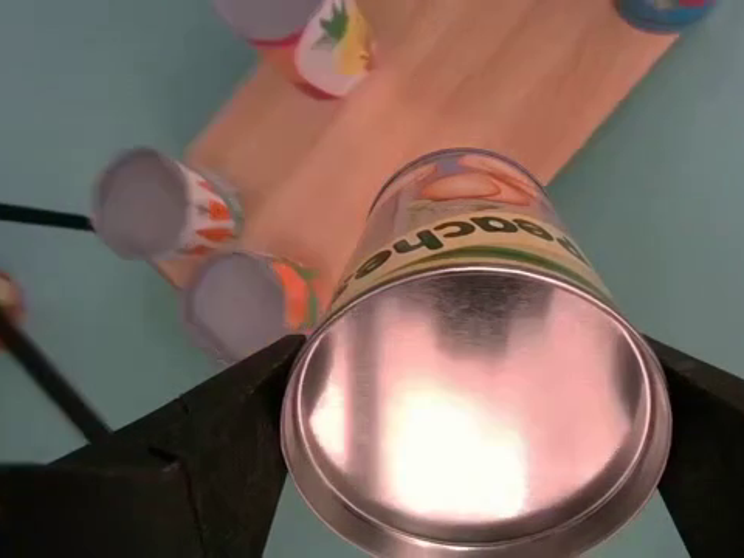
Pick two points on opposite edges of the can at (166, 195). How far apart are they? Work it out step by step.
Real size ≈ 5.9 cm
Edge pixels: (166, 157), (166, 258)
Size in the image = 258 - 157 = 101 px
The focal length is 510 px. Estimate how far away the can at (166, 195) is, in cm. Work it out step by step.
Distance from the camera = focal length · real size / size in the image = 510 · 5.9 / 101 = 29.8 cm
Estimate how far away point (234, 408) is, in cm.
7.2
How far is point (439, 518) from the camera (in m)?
0.099
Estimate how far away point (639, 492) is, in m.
0.092
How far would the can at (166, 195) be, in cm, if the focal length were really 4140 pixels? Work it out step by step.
Distance from the camera = focal length · real size / size in the image = 4140 · 5.9 / 101 = 241.8 cm
